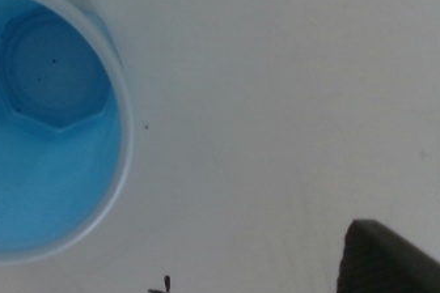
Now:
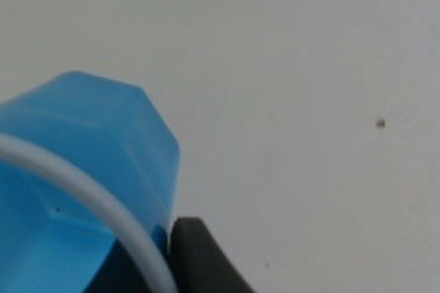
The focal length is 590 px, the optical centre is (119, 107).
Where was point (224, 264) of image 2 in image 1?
on the gripper
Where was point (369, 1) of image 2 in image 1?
out of view
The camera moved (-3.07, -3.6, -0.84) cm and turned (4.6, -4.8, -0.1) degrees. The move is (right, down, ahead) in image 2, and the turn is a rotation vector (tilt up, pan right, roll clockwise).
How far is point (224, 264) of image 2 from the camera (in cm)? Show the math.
In image 1: it moves with the camera, so can't triangulate
Depth by eye ~ 9.5 cm
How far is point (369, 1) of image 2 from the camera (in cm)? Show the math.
In image 1: out of view, so can't triangulate
Depth by eye ~ 20.3 cm
